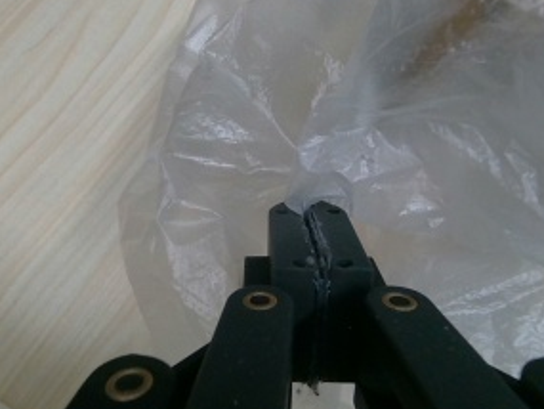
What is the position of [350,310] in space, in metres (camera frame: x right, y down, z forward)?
(0.016, 0.021, 0.083)

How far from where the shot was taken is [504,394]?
0.171 ft

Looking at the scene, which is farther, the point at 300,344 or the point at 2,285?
the point at 2,285

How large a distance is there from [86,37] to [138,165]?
7.8 centimetres

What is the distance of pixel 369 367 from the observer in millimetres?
75

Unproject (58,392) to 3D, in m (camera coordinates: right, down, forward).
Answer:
(-0.089, 0.079, 0.170)

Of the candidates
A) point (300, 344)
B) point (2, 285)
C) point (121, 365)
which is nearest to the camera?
point (121, 365)

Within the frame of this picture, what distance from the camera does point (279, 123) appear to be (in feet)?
0.632

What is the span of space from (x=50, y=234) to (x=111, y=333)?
0.176ft

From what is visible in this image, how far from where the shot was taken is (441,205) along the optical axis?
18.9 cm

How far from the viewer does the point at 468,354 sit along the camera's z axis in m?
0.060

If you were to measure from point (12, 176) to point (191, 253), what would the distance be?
9.3cm

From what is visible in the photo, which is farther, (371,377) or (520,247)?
(520,247)

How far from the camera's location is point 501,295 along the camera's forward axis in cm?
18.6

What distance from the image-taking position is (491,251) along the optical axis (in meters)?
0.189

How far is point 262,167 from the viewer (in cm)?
19.0

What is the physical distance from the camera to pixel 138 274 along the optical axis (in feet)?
0.607

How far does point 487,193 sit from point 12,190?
0.221 metres

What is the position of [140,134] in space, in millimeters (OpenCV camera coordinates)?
(-65, -34, 203)

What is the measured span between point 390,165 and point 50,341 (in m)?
0.167

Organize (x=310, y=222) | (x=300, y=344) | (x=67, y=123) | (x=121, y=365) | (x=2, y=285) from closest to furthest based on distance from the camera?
1. (x=121, y=365)
2. (x=300, y=344)
3. (x=310, y=222)
4. (x=2, y=285)
5. (x=67, y=123)

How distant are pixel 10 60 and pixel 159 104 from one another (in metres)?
0.080

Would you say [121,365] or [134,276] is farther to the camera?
[134,276]
